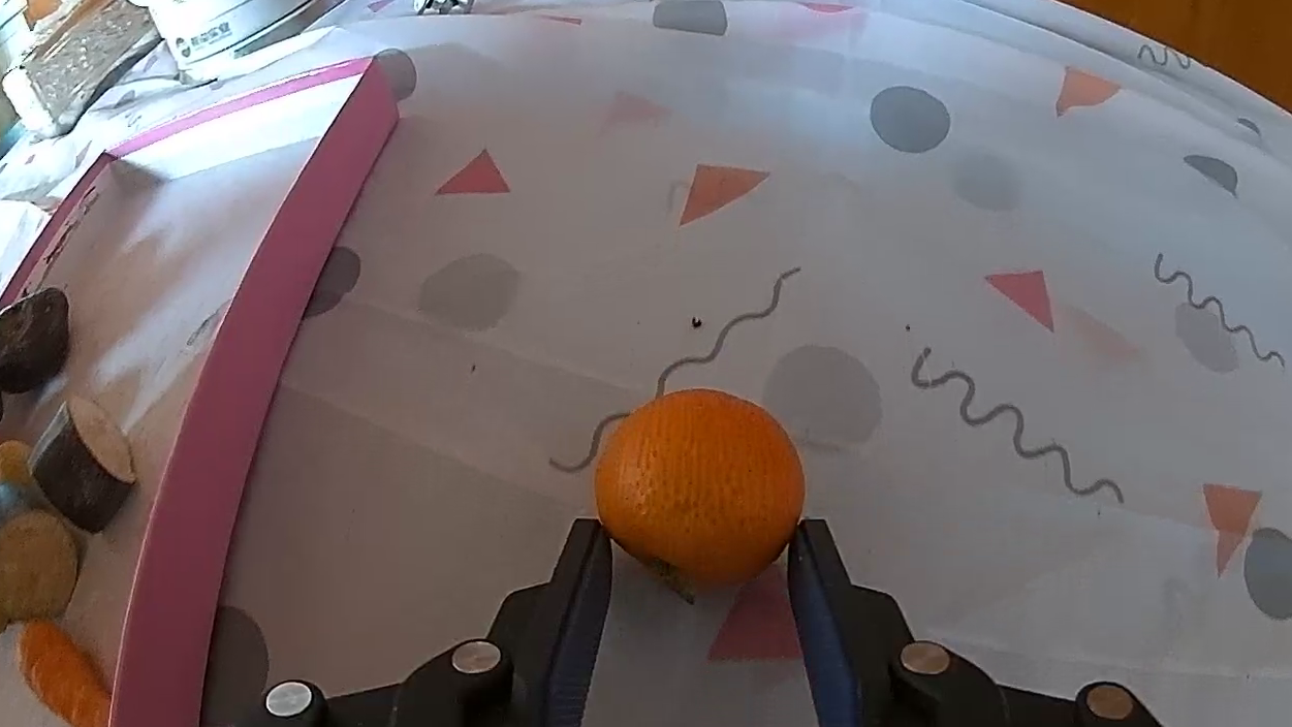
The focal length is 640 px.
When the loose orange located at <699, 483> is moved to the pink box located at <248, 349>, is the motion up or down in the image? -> Up.
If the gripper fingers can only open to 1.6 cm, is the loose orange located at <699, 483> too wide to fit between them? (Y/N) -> Y.
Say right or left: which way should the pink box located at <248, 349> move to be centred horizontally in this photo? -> Right.
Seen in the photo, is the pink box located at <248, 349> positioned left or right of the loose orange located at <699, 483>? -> Left.
